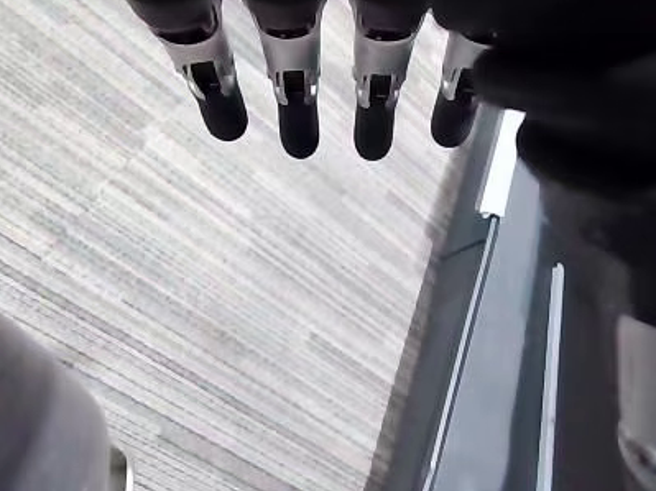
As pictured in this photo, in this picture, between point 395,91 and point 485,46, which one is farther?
point 395,91

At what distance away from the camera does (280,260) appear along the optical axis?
672 mm

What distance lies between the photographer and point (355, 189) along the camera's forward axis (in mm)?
803

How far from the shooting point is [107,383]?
0.507m

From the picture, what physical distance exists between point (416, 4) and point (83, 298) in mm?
515

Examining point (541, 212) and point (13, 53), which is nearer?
point (13, 53)

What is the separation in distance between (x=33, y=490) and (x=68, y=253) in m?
0.392

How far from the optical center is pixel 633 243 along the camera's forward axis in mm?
66

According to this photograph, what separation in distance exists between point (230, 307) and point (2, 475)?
0.435 metres

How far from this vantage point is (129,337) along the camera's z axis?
53.3 cm

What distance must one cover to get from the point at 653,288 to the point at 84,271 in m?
0.556

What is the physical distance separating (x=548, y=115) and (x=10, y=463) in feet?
0.658

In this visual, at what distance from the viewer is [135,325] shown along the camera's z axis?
54.2cm

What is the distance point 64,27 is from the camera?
63.2 cm

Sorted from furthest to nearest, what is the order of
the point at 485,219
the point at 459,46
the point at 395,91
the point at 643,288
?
the point at 485,219
the point at 395,91
the point at 459,46
the point at 643,288

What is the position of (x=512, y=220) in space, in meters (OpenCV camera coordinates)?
(0.278, -0.037, 0.741)

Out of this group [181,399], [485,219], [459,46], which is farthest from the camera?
[485,219]

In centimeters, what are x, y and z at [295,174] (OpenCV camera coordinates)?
(-4.7, -10.4, 74.3)

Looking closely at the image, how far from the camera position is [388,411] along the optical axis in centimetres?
67.0

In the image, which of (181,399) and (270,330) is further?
(270,330)

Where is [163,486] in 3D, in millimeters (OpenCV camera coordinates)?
(-162, 239, 496)

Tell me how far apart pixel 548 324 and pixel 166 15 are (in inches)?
27.83

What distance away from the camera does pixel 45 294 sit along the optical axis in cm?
50.9
